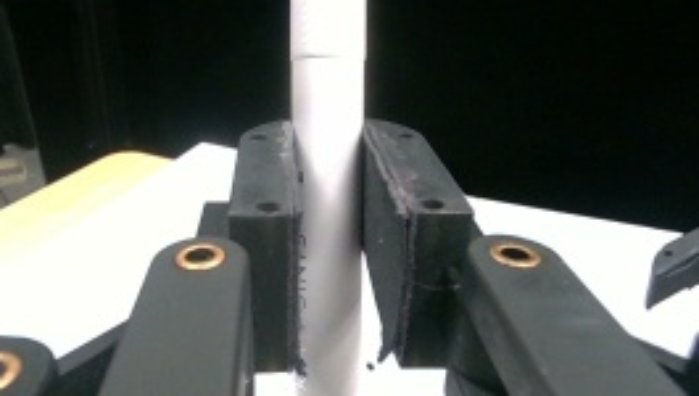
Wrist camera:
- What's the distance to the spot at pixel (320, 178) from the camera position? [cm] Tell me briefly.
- Maybe 9.5 centimeters.
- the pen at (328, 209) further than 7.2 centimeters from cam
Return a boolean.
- True
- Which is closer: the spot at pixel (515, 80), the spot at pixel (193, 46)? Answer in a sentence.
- The spot at pixel (515, 80) is nearer.
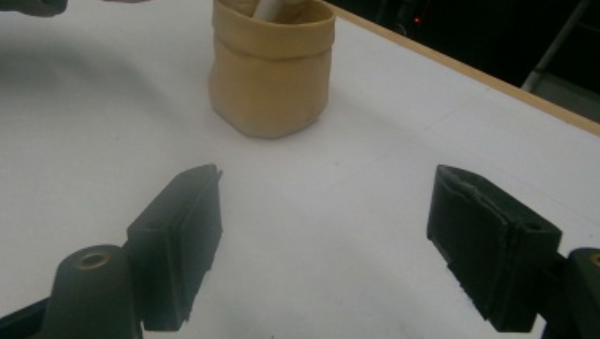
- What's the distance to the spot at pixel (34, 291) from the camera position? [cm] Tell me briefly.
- Maybe 13.7 centimeters.
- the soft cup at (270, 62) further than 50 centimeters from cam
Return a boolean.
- False
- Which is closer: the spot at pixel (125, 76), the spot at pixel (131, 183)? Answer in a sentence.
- The spot at pixel (131, 183) is nearer.
